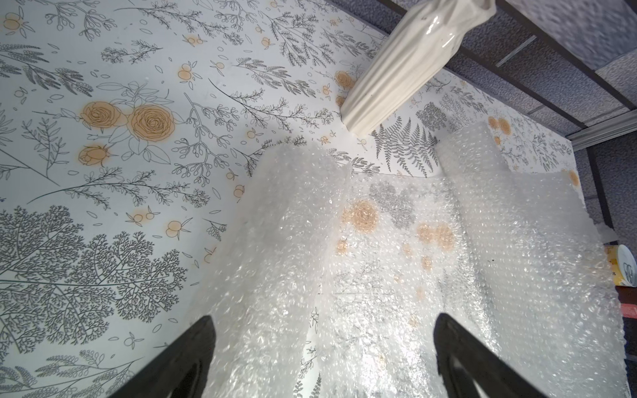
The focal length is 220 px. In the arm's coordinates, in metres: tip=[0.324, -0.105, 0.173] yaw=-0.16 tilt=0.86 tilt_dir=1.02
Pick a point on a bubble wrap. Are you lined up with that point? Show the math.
Bubble wrap: pixel (259, 281)
Where the gripper would land if it went straight down: (279, 303)
Offset right in the picture ≈ -0.015 m
Offset up in the picture ≈ 0.015 m
Picture right, in the arm's axes = (cos(yaw), sin(yaw)) = (cos(-0.16), sin(-0.16)) = (0.987, -0.159)
Picture up, in the arm's axes = (-sin(yaw), cos(yaw)) = (0.159, 0.987)
Move = offset right × picture right + offset up × picture up = -0.015 × (0.987, -0.159) + 0.015 × (0.159, 0.987) = (-0.012, 0.017) m
New position = tip + move = (0.324, -0.105) + (-0.012, 0.017) = (0.312, -0.088) m
Distance to move = √((-0.012)² + 0.017²) = 0.021 m
Lined up (within 0.02 m)? 0.021 ≥ 0.02, so no
